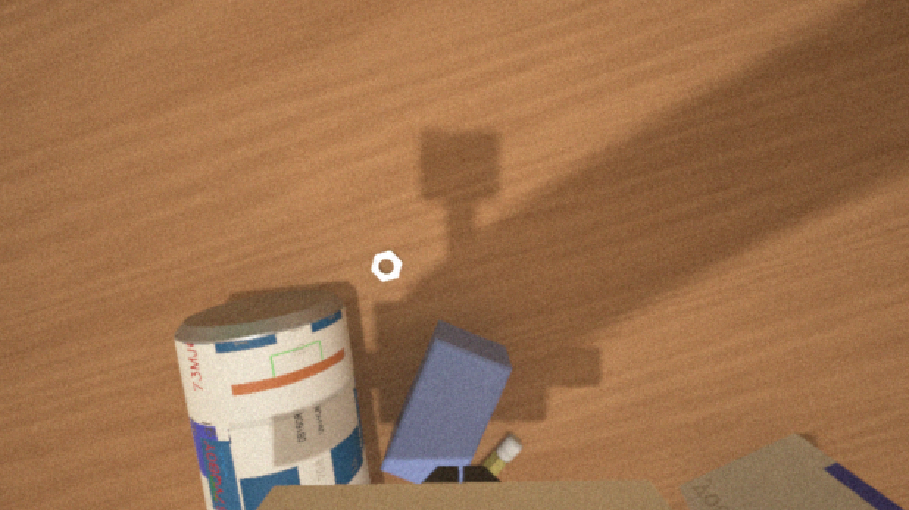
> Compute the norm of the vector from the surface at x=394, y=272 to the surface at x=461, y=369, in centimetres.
5.6 cm.
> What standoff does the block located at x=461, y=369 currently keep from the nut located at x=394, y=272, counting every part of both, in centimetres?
3.0 cm.
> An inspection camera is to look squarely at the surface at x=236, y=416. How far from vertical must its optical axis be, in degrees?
1 degree.
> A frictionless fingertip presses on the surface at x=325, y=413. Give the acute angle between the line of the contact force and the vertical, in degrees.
55 degrees.
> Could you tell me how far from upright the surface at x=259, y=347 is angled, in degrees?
69 degrees.
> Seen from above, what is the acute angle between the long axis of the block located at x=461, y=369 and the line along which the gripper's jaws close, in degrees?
66 degrees.
